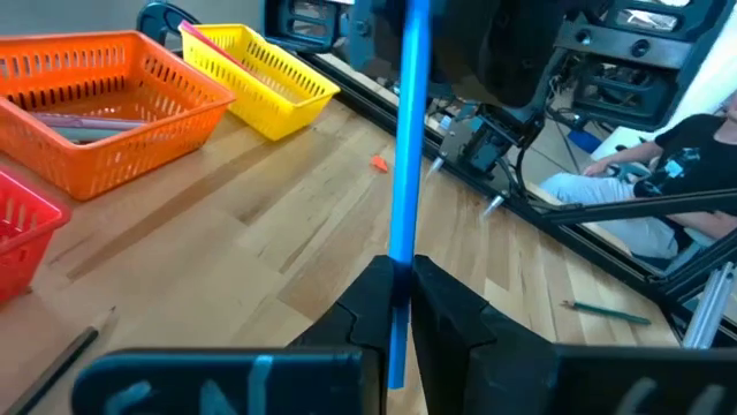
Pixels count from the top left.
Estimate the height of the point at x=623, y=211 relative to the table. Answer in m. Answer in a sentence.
It's 0.088 metres up.
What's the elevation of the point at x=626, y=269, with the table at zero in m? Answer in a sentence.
It's 0.018 metres up.
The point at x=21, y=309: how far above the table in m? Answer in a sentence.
Its height is 0.000 metres.
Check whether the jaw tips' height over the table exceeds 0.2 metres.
no
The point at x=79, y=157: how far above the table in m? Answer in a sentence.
Its height is 0.050 metres.
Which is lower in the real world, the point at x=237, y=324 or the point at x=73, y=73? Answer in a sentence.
The point at x=237, y=324 is lower.
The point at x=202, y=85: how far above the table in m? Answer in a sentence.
It's 0.050 metres up.
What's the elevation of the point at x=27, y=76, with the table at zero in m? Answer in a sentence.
It's 0.032 metres up.
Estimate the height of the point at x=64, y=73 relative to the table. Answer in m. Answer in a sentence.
It's 0.031 metres up.
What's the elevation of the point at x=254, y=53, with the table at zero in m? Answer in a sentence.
It's 0.033 metres up.
